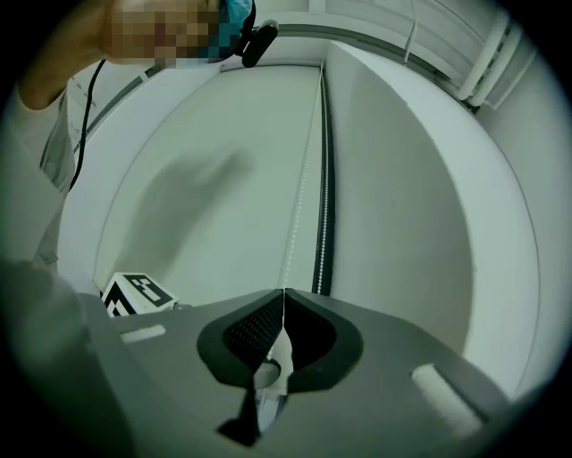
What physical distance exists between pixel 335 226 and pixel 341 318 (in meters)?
0.22

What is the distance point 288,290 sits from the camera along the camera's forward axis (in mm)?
99

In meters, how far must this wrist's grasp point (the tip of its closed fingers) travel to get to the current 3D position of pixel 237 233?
0.16

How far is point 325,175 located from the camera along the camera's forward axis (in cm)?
28.9

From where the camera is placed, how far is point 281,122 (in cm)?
33.7

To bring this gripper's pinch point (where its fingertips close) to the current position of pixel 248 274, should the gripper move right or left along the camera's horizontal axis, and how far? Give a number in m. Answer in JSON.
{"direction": "left", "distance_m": 0.061}

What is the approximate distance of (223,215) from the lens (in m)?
0.24

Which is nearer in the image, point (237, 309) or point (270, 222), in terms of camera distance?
point (237, 309)

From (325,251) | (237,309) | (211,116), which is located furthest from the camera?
(211,116)

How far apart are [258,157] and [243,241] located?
19.6 centimetres

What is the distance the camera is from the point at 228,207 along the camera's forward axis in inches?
9.85

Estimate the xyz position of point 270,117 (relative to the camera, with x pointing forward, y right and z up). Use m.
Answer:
(0.345, -0.053, 0.326)

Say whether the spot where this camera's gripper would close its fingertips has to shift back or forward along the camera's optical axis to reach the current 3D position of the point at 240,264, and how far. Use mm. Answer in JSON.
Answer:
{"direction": "forward", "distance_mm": 115}

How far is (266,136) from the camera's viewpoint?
0.32 meters

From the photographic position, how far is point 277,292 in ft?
0.32

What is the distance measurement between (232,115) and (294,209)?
38.3 cm

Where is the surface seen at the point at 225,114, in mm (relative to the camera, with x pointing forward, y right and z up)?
(350, -206, 368)

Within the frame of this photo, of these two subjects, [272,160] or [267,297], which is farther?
[272,160]

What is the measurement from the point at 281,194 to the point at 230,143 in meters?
0.21

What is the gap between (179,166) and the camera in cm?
27.7

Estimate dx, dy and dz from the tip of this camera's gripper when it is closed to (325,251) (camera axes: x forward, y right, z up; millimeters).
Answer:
(140, 78, 3)

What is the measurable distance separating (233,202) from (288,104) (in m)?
0.41

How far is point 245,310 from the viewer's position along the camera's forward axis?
71 mm

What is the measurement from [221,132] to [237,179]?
0.19 metres

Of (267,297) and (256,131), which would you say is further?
(256,131)

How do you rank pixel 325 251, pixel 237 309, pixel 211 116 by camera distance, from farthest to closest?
pixel 211 116 → pixel 325 251 → pixel 237 309

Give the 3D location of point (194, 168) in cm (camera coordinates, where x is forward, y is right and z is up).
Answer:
(27.6, -22.7, 13.7)
